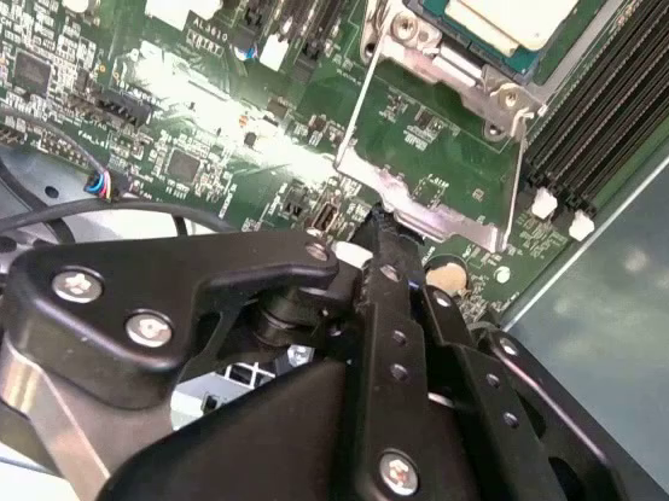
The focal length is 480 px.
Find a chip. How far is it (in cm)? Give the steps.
Pixel: (33, 71)
Edge pixels: (26, 91), (36, 59)
Span in the image = sqrt((36 - 26)**2 + (91 - 59)**2) = 34 px
Physical span ~ 1.2 cm
Depth = focal length * physical span / span in the image = 480 * 1.2 / 34 = 16.9 cm
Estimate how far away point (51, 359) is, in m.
0.066
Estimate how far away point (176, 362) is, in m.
0.068
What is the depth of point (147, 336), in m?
0.068
